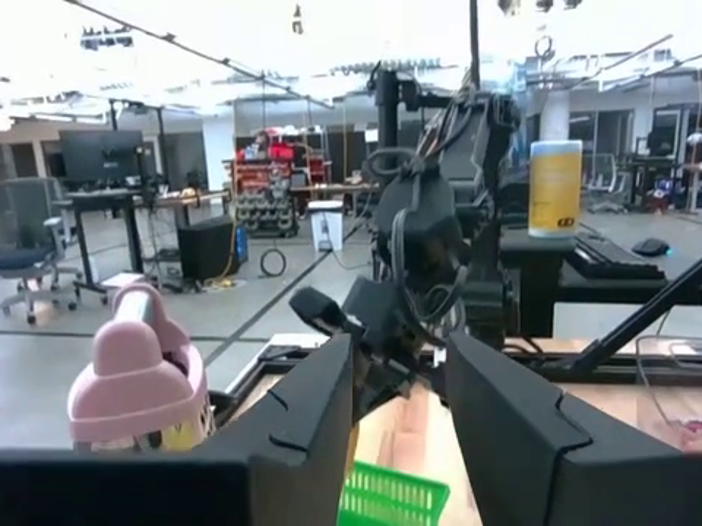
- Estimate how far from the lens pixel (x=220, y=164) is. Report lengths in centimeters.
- Around 527.7 cm.
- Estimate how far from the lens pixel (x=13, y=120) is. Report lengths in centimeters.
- Around 503.8 cm.
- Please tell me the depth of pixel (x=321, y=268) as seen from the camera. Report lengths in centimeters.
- Around 473.9 cm.
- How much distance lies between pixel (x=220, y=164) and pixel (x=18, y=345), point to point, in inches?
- Around 108.4 in.
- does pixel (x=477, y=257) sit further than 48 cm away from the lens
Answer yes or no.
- Yes.
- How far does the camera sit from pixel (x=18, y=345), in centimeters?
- Around 324.0 cm.
